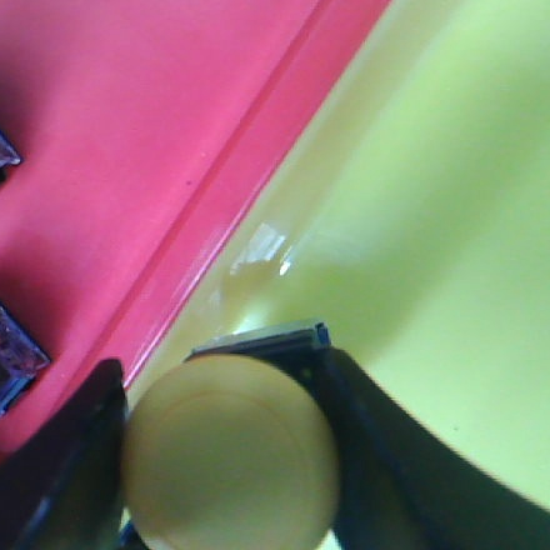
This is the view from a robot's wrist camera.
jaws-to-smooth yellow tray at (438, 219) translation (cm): right: 6, up: 1 and forward: 8
